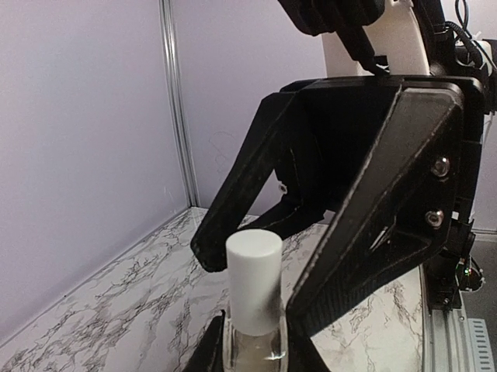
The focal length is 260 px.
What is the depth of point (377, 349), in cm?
31.8
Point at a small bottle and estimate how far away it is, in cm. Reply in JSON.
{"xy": [254, 333], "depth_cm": 7.3}
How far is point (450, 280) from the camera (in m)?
0.400
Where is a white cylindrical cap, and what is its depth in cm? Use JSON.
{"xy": [254, 251], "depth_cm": 6.8}
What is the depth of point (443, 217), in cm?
7.8
